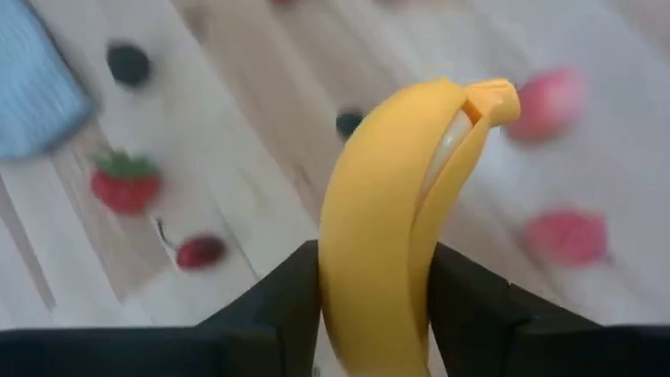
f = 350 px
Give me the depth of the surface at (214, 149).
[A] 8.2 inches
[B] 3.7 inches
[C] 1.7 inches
A

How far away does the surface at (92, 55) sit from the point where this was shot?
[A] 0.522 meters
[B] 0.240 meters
B

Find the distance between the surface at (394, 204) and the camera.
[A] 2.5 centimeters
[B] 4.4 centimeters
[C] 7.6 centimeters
C

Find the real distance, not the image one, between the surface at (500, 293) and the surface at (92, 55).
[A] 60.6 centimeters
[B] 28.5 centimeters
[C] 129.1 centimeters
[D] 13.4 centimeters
B

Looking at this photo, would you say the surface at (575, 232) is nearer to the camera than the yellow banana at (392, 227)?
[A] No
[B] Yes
A

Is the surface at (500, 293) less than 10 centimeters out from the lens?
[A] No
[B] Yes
B

